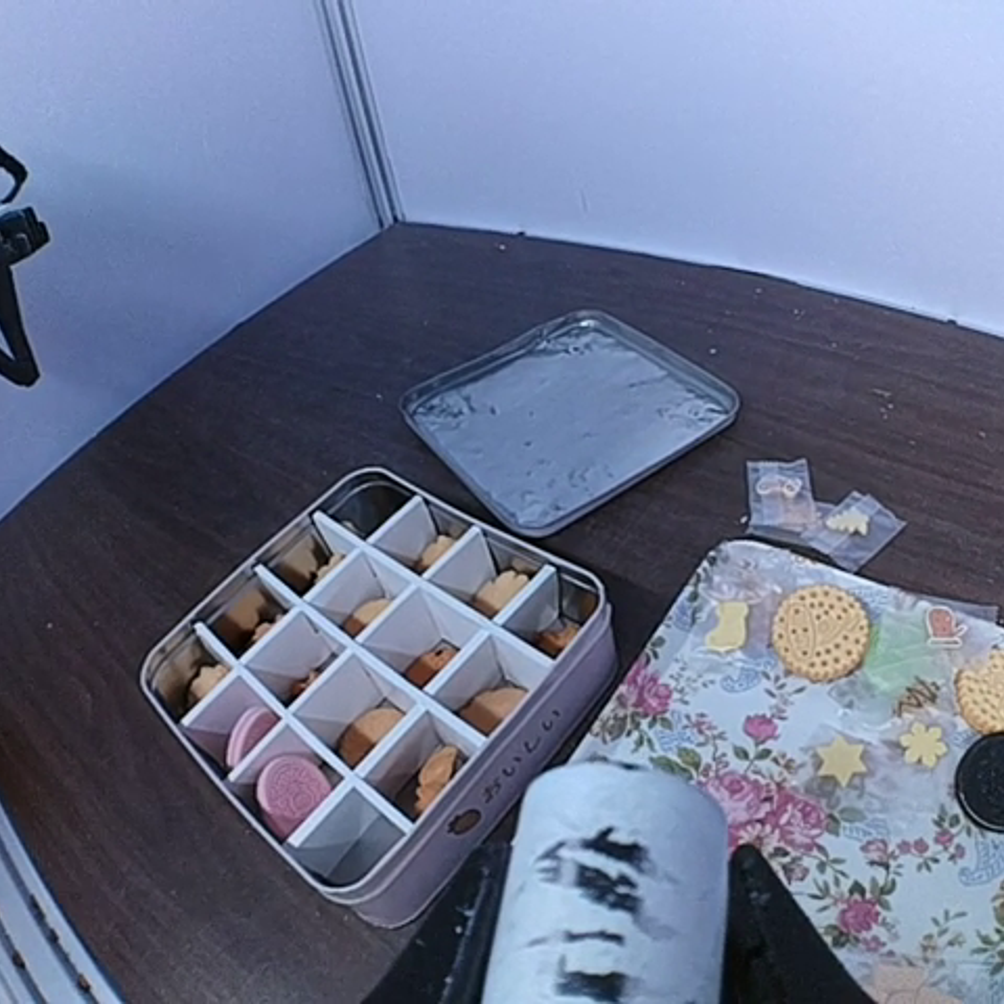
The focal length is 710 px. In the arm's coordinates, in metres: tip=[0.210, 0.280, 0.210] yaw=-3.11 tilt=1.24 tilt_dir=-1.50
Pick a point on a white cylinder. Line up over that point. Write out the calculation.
White cylinder: at (615, 904)
Spot straight below the gripper: (616, 876)
Offset right in the picture ≈ 0.005 m
Offset up in the picture ≈ -0.013 m
Picture right, in the arm's axes = (cos(yaw), sin(yaw)) = (cos(-3.11), sin(-3.11)) = (-1.000, -0.032)
Picture up, in the arm's axes = (-sin(yaw), cos(yaw)) = (0.032, -1.000)
Move = offset right × picture right + offset up × picture up = 0.005 × (-1.000, -0.032) + (-0.013) × (0.032, -1.000) = (-0.005, 0.013) m
Goal = tip + move = (0.210, 0.280) + (-0.005, 0.013) = (0.205, 0.293) m
Length of the move = √((-0.005)² + 0.013²) = 0.014 m
Lined up before the move (within 0.02 m)? 0.014 < 0.02, so yes
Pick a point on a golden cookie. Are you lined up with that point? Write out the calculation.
Golden cookie: at (825, 628)
Spot straight below the gripper: (616, 876)
Offset right in the picture ≈ 0.081 m
Offset up in the picture ≈ 0.165 m
Picture right, in the arm's axes = (cos(yaw), sin(yaw)) = (cos(-3.11), sin(-3.11)) = (-1.000, -0.032)
Picture up, in the arm's axes = (-sin(yaw), cos(yaw)) = (0.032, -1.000)
Move = offset right × picture right + offset up × picture up = 0.081 × (-1.000, -0.032) + 0.165 × (0.032, -1.000) = (-0.076, -0.168) m
Goal = tip + move = (0.210, 0.280) + (-0.076, -0.168) = (0.134, 0.112) m
Length of the move = √((-0.076)² + (-0.168)²) = 0.184 m
Lined up (within 0.02 m)? 0.184 ≥ 0.02, so no
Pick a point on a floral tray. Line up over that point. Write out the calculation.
Floral tray: at (925, 900)
Spot straight below the gripper: (616, 876)
Offset right in the picture ≈ 0.104 m
Offset up in the picture ≈ 0.032 m (measured parallel to the ground, though from here the point appears below the landing spot)
Picture right, in the arm's axes = (cos(yaw), sin(yaw)) = (cos(-3.11), sin(-3.11)) = (-1.000, -0.032)
Picture up, in the arm's axes = (-sin(yaw), cos(yaw)) = (0.032, -1.000)
Move = offset right × picture right + offset up × picture up = 0.104 × (-1.000, -0.032) + 0.032 × (0.032, -1.000) = (-0.103, -0.035) m
Goal = tip + move = (0.210, 0.280) + (-0.103, -0.035) = (0.107, 0.245) m
Length of the move = √((-0.103)² + (-0.035)²) = 0.109 m
Lined up before the move (within 0.02 m)? 0.109 ≥ 0.02, so no
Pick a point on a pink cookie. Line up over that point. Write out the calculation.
Pink cookie: at (252, 726)
Spot straight below the gripper: (616, 876)
Offset right in the picture ≈ -0.184 m
Offset up in the picture ≈ 0.110 m
Picture right, in the arm's axes = (cos(yaw), sin(yaw)) = (cos(-3.11), sin(-3.11)) = (-1.000, -0.032)
Picture up, in the arm's axes = (-sin(yaw), cos(yaw)) = (0.032, -1.000)
Move = offset right × picture right + offset up × picture up = -0.184 × (-1.000, -0.032) + 0.110 × (0.032, -1.000) = (0.188, -0.104) m
Goal = tip + move = (0.210, 0.280) + (0.188, -0.104) = (0.398, 0.176) m
Length of the move = √(0.188² + (-0.104)²) = 0.215 m
Lined up before the move (within 0.02 m)? 0.215 ≥ 0.02, so no
